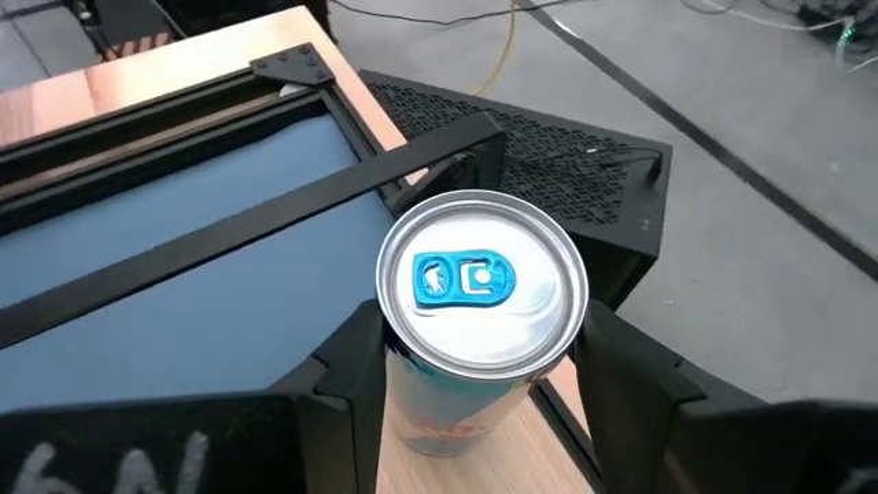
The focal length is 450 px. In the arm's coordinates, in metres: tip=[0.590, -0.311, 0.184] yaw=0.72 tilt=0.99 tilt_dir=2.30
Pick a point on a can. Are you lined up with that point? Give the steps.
Can: at (483, 279)
Going straight down, the gripper lands at: (487, 324)
Gap right in the picture ≈ -0.001 m
Gap up in the picture ≈ 0.009 m
Picture right, in the arm's axes = (cos(yaw), sin(yaw)) = (cos(0.72), sin(0.72)) = (0.752, 0.659)
Picture up, in the arm's axes = (-sin(yaw), cos(yaw)) = (-0.659, 0.752)
Move = gap right · picture right + gap up · picture up = -0.001 · (0.752, 0.659) + 0.009 · (-0.659, 0.752) = (-0.007, 0.006) m
Target = tip + move = (0.590, -0.311) + (-0.007, 0.006) = (0.583, -0.305) m
Length of the move = √((-0.007)² + 0.006²) = 0.009 m
Lined up (within 0.02 m)? 0.009 < 0.02, so yes
